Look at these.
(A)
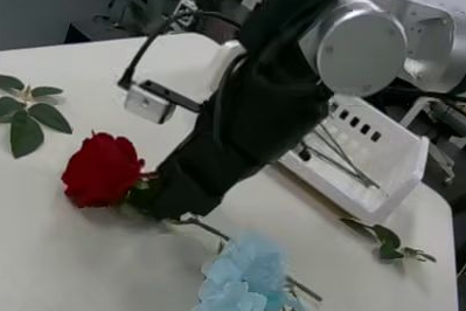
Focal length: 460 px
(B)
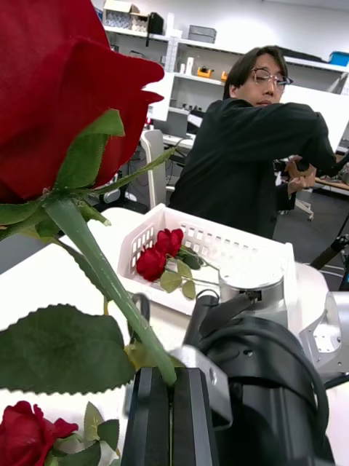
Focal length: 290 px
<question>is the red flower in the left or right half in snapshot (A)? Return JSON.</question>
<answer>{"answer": "left"}</answer>
